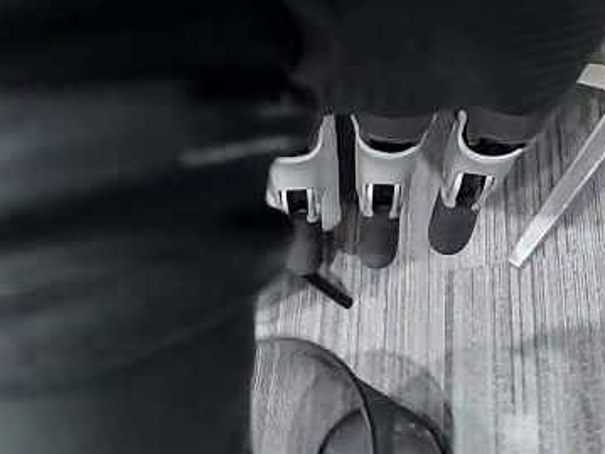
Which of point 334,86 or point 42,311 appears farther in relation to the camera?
point 334,86

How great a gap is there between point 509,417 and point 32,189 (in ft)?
1.95

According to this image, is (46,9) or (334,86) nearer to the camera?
(46,9)

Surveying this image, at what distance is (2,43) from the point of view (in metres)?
0.04

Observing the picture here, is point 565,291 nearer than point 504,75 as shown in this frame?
No

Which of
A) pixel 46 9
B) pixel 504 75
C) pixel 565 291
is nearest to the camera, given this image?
pixel 46 9

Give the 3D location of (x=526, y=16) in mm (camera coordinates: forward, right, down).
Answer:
(63, 27, -26)

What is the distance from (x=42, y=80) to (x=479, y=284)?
2.072 ft

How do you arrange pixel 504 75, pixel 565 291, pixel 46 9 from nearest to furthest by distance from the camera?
pixel 46 9 → pixel 504 75 → pixel 565 291

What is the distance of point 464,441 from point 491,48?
0.58m

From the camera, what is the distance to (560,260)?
577mm

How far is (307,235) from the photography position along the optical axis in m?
0.14

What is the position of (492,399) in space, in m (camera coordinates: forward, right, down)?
(0.554, 0.221, 0.199)

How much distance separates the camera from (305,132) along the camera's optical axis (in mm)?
65

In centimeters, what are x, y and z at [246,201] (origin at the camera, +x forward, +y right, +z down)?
(5.9, -0.6, -0.3)

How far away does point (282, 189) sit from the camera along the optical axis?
13.1 cm

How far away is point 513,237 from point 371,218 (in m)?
0.53

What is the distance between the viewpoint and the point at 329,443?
63.2 cm

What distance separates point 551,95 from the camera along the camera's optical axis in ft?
0.28

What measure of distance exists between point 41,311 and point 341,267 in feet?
2.35

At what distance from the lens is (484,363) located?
0.58 meters

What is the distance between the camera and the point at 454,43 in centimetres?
6.7
